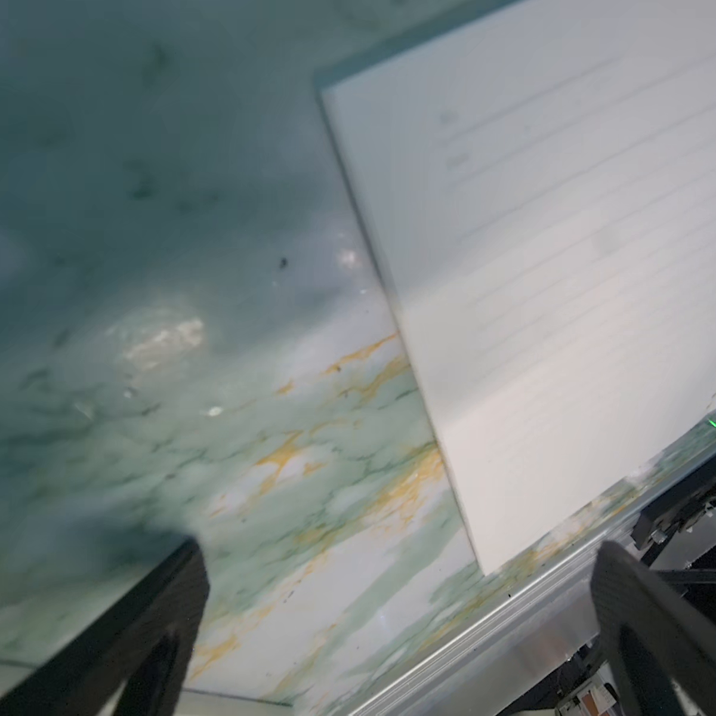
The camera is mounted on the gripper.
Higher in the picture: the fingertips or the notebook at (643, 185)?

the notebook at (643, 185)

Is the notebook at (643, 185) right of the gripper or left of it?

right

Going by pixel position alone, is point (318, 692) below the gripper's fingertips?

yes

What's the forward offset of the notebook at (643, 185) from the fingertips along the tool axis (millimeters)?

approximately 30 millimeters

